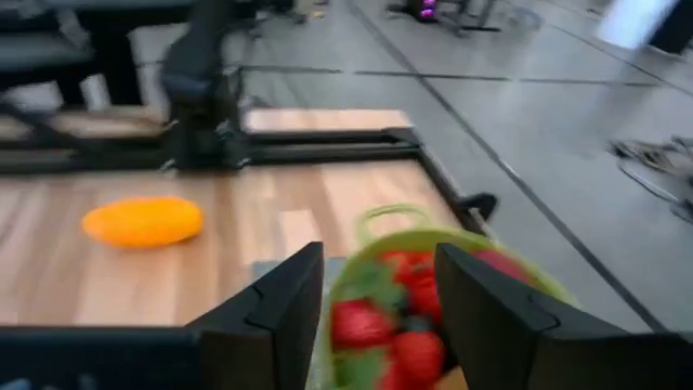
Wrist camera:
Query: How far is it from the point at [543, 167] over to the point at [342, 311] in m? Answer in a sentence.
Result: The distance is about 2.57 m.
Query: Roughly how far is the point at [97, 61] from the point at [524, 91] in the actual scene in m? Tell me briefly.
Result: 3.51 m
Query: How far is the point at [342, 311] from me, looking through this camera in m? Tell me briefly.
Result: 0.17 m.
Query: Out of the point at [97, 61] and the point at [543, 167], which one is the farther away? Answer in a sentence.
Result: The point at [543, 167] is the more distant one.
Query: Given the point at [523, 62] and the point at [675, 133], return the one closer to the camera. Answer in a sentence.
Result: The nearer one is the point at [675, 133].
Query: Can you see whether the point at [497, 50] or the point at [524, 91] is farther from the camera? Answer in a sentence.
Result: That would be the point at [497, 50].
